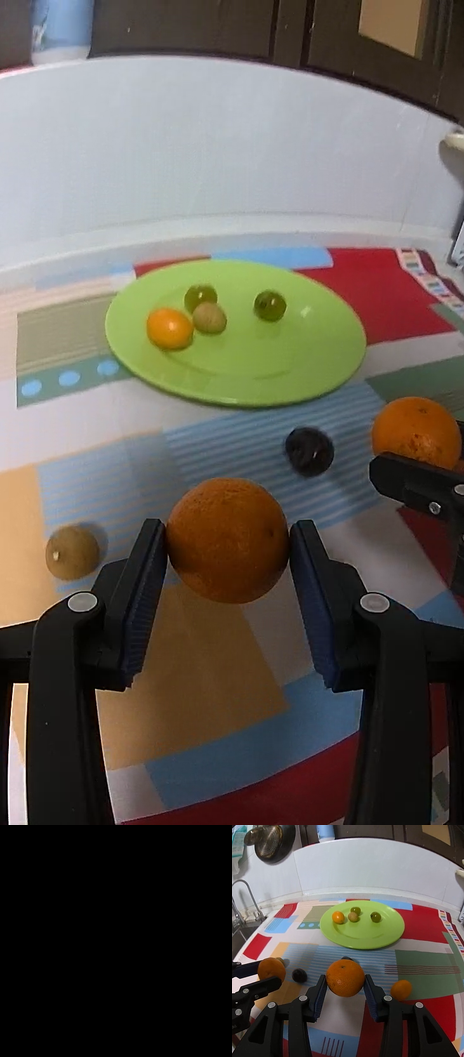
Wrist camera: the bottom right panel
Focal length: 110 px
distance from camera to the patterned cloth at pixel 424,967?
17.6 cm
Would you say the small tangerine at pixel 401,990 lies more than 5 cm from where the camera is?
yes
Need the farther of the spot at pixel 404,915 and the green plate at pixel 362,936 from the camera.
the spot at pixel 404,915
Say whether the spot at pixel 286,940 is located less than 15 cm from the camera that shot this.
no
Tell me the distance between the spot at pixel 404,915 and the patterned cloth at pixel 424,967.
18.6 cm
